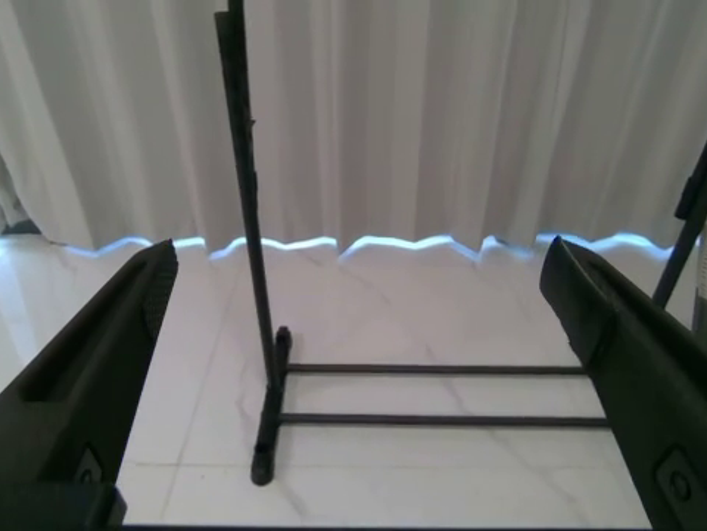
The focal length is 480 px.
[request] In this picture, how far from the camera is the spot at pixel 535,353?
[reply] approx. 1.18 m
[request] Is the spot at pixel 585,409 nearer to the camera than the spot at pixel 380,332, or the other way round?
[reply] the spot at pixel 585,409
[request] Any idea how far the spot at pixel 301,114 is from the spot at pixel 535,353?
[reply] approx. 0.89 m
[request] Estimate the distance between the camera and the spot at pixel 364,488.
[reply] approx. 0.87 m
[request] From this vantage point, how far off is the spot at pixel 301,114?
[reply] approx. 1.36 m
[request] Could you estimate how far the spot at pixel 71,298 is from the camera?
[reply] approx. 1.32 m
